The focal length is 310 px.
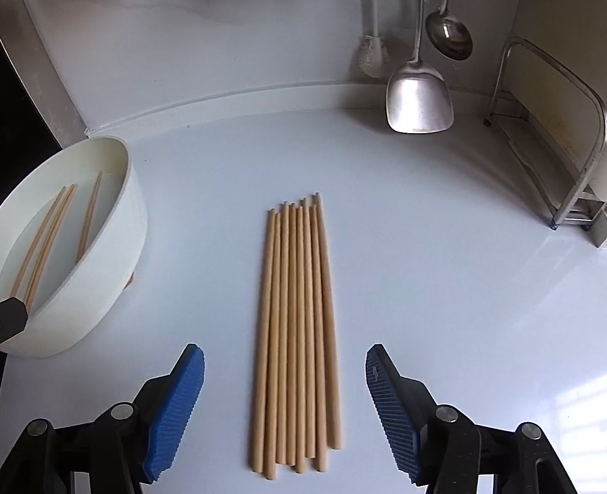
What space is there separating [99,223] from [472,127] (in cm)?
52.0

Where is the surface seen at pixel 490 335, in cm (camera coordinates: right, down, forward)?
(15.8, 6.9, 21.5)

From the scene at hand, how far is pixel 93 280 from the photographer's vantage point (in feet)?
0.688

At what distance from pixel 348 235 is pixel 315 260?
0.141ft

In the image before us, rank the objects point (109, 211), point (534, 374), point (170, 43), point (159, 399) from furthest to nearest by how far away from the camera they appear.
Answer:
point (170, 43), point (109, 211), point (534, 374), point (159, 399)

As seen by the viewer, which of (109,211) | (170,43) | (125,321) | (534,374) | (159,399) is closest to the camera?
(159,399)

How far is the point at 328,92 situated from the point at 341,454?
43.4 centimetres

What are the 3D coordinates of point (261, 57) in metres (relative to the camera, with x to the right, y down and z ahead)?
(-0.054, -0.268, 0.370)

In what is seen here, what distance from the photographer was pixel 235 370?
21.7 cm

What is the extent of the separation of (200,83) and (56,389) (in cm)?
43.5

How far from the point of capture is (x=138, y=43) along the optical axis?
0.322 meters

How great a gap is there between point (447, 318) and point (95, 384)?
1.032 ft

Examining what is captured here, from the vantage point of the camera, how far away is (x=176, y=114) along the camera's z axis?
0.421m

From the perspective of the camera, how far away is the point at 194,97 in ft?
1.351

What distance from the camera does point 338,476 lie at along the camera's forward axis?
16.5cm

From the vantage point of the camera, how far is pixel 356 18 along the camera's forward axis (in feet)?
1.063

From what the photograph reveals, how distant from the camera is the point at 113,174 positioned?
0.343 meters

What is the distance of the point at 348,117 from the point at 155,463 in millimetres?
439

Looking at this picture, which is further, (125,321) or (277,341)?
(125,321)

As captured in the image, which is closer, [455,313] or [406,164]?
[455,313]

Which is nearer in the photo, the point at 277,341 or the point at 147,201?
the point at 277,341

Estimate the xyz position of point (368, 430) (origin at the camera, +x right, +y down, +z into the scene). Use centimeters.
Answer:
(4.8, 12.6, 18.4)

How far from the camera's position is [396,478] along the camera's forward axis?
16.0 cm
